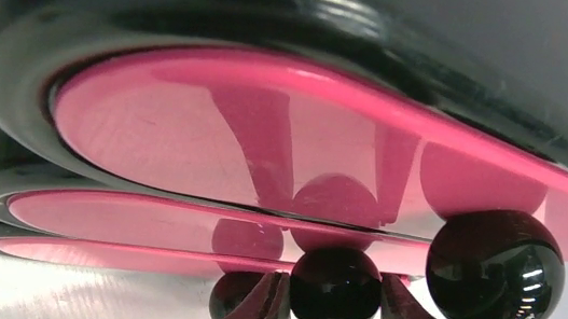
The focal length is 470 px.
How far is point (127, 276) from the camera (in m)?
0.199
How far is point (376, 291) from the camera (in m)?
0.145
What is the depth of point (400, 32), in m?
0.060
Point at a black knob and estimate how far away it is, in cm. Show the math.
Position in the image: (493, 265)
Edge pixels: (426, 273), (564, 273)
Apparent span = 564 - 426 = 138 px
Actual span ≈ 3.2 cm
Depth = focal length * actual span / apparent span = 470 * 3.2 / 138 = 10.9 cm
